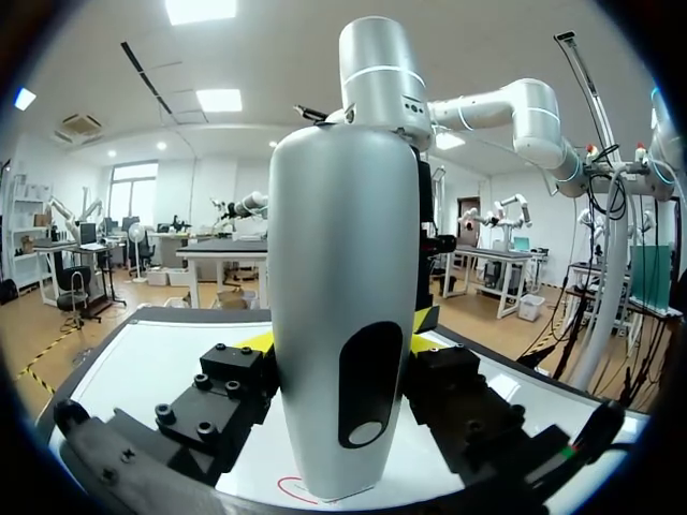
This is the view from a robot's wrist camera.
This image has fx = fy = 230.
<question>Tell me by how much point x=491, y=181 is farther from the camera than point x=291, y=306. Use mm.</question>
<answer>4766</answer>
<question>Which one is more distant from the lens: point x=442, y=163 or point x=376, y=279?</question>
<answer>point x=442, y=163</answer>
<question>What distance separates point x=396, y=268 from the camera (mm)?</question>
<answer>73</answer>
